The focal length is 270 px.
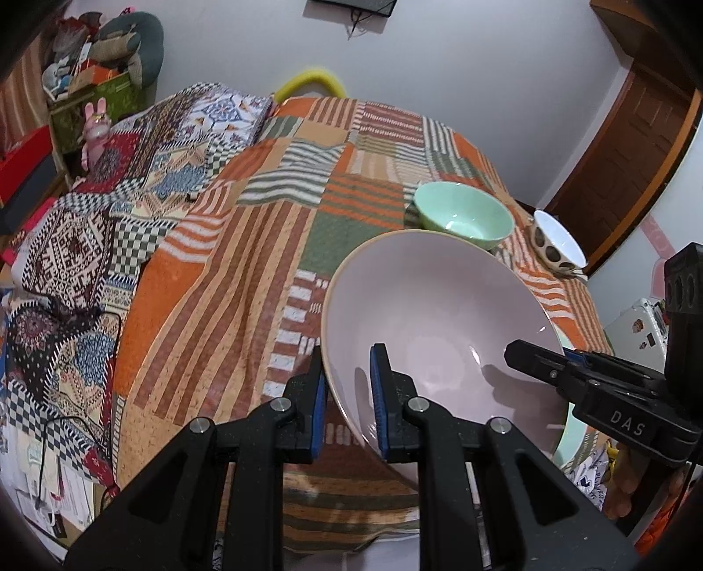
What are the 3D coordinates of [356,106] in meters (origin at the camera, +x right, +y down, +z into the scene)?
(0.013, -0.518, 0.666)

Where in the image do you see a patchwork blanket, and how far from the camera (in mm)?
[131, 185], 433 mm

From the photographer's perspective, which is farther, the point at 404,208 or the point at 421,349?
the point at 404,208

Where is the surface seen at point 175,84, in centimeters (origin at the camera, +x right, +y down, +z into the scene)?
(-96.9, -109.3, 92.1)

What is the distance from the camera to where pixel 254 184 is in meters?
0.363

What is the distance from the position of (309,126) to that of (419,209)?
1.414ft

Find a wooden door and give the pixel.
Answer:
(628, 145)

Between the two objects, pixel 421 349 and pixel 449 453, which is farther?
pixel 421 349

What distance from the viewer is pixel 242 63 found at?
0.958 metres

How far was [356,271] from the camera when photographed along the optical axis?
0.141m

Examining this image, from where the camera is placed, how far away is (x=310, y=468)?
0.509 feet

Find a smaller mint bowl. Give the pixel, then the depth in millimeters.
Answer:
(462, 214), 384 millimeters

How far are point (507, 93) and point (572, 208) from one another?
111.5 cm

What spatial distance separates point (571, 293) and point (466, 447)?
0.452 m

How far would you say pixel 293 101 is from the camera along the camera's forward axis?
658mm

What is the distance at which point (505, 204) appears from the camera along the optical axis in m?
0.482

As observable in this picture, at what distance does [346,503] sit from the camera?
14.1 centimetres

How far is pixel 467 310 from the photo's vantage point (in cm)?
18.0

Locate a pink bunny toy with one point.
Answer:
[97, 128]

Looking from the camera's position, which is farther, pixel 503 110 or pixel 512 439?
pixel 503 110

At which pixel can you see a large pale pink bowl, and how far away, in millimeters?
(439,317), 179 millimeters

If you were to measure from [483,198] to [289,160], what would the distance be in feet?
1.170
